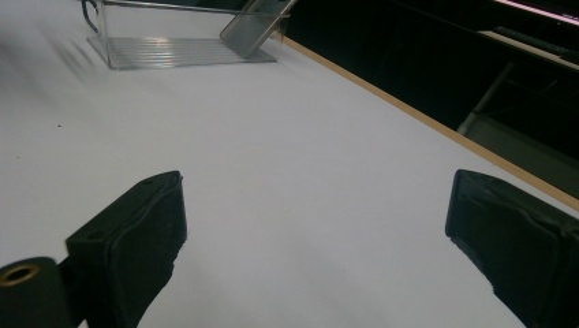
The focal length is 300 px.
depth order the spot at pixel <34, 160> vs the tray near <178, 51> - farther:
tray near <178, 51>
closest between the spot at pixel <287, 81> and the spot at pixel <403, 198>:
spot at pixel <403, 198>
the spot at pixel <51, 40> z distance from camera (centimetres):
34.4
estimated depth of the spot at pixel <227, 182> (centimetres):
23.7
